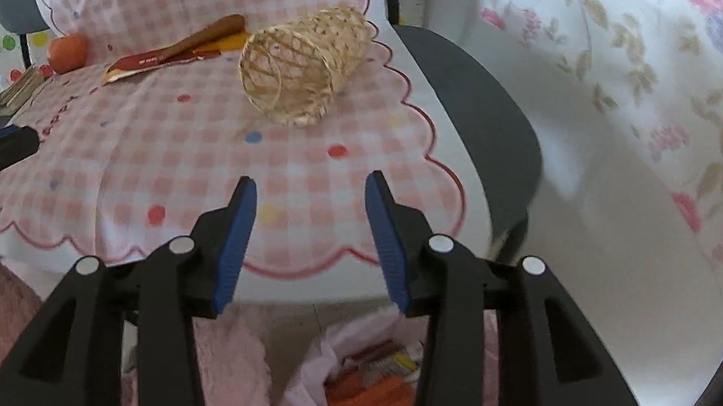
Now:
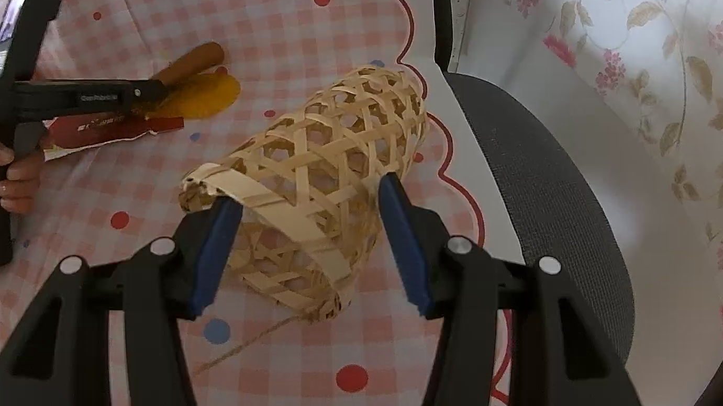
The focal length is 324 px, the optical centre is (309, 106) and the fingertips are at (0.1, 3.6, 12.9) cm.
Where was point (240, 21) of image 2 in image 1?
out of view
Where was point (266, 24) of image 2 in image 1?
out of view
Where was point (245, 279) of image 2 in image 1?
[271, 115]
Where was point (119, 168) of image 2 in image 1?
[178, 76]
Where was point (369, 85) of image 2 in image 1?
[334, 14]
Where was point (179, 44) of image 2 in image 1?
[211, 11]
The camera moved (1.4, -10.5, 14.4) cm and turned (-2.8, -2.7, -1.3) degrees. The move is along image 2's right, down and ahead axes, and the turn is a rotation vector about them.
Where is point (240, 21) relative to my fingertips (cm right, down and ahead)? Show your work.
Same point in image 1: out of view, so can't triangulate
Estimated depth ~ 30.4 cm
Right of the camera ~ -6.7 cm
Down from the camera ~ -8.4 cm
Offset = (right, down, depth) - fingertips = (-6.7, -8.4, 30.4) - (0.1, 3.6, 12.9) = (-6.8, -12.0, 17.5) cm
Between the fingers? no
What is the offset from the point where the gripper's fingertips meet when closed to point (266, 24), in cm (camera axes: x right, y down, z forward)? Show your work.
Same point in image 1: out of view, so can't triangulate
Estimated depth ~ 30.6 cm
Right of the camera ~ -4.2 cm
Down from the camera ~ -8.0 cm
Offset = (right, down, depth) - fingertips = (-4.2, -8.0, 30.6) - (0.1, 3.6, 12.9) = (-4.3, -11.6, 17.7) cm
Between the fingers? no
